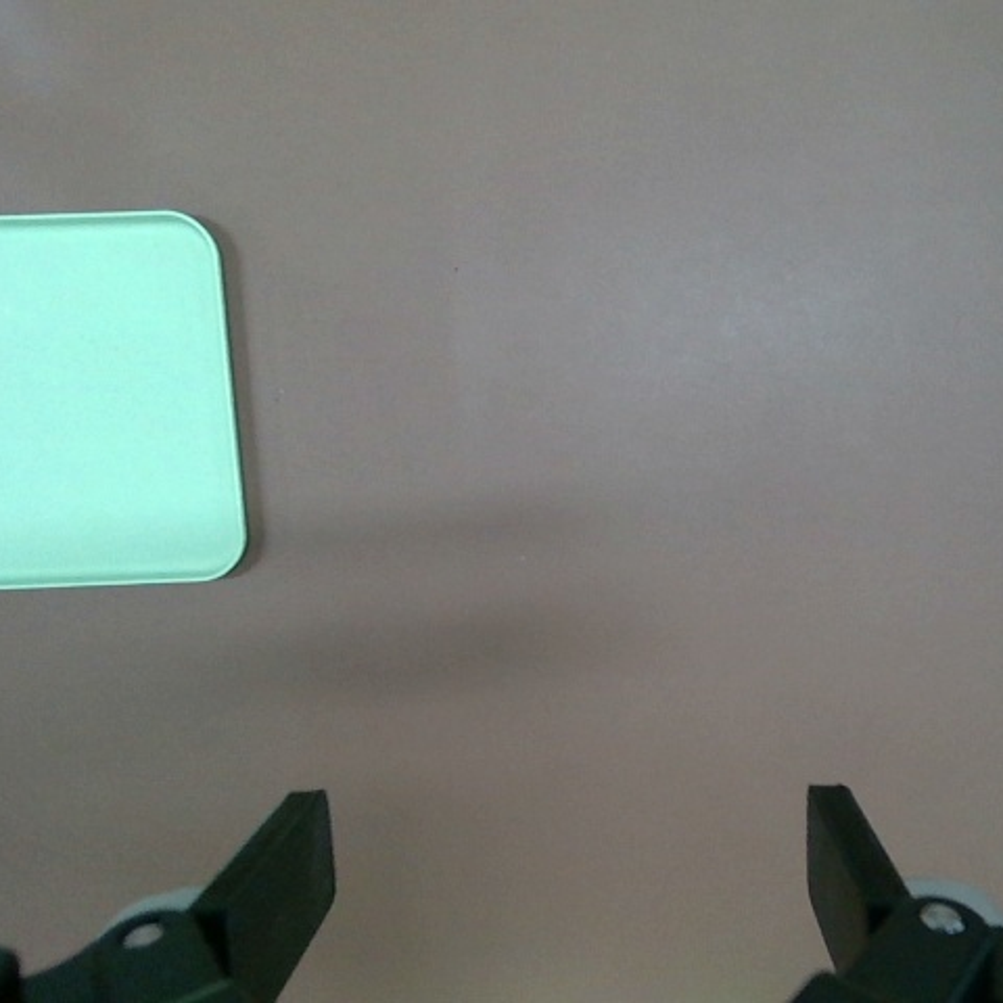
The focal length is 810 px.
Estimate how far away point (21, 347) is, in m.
0.576
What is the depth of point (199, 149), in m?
0.565
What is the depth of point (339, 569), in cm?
60.6
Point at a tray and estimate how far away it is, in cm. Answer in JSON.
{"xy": [97, 475], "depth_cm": 58.9}
